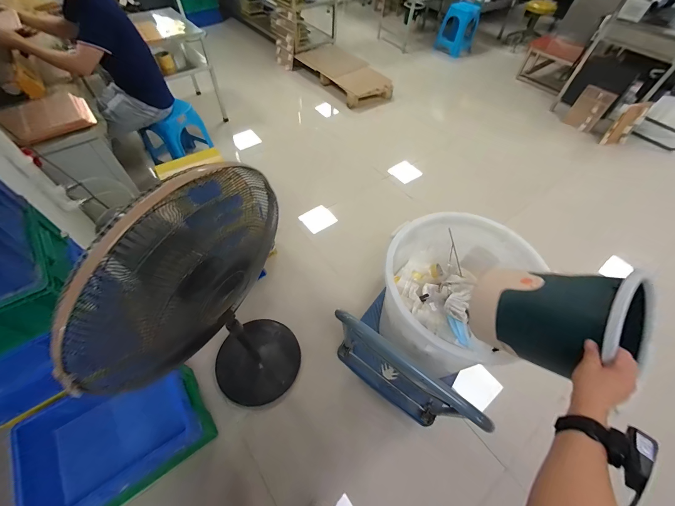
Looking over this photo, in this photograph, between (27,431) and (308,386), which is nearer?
(27,431)

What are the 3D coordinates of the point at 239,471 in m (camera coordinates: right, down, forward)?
(-0.383, 0.860, 1.120)

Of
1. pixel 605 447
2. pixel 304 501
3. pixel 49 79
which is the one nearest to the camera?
pixel 605 447

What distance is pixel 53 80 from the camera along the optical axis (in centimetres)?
123.8

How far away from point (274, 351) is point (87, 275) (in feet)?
3.603

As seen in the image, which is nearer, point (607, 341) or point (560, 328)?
point (607, 341)

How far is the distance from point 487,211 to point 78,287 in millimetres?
2711

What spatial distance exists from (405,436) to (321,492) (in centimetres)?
39.9

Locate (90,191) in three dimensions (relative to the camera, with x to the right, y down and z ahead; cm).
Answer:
(-92.6, -23.2, 107.1)

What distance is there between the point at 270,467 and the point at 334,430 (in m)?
0.289

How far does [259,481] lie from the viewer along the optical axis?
3.648 feet

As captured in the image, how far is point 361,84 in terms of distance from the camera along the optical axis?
2.571 m

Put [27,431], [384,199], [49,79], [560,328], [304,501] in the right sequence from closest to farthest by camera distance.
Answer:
[560,328] → [27,431] → [304,501] → [49,79] → [384,199]

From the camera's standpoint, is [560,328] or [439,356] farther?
[439,356]

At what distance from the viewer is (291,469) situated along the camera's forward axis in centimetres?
114.9

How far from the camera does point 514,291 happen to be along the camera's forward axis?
0.613 metres

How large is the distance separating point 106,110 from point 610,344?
2196 millimetres

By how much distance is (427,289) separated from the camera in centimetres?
102.6

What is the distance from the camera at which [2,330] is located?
27.24 inches

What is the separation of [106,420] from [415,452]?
1.165m

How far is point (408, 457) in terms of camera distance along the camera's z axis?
1.188m

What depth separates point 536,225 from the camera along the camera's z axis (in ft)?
7.151

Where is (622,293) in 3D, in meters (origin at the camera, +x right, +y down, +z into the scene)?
(0.470, 0.066, 0.470)
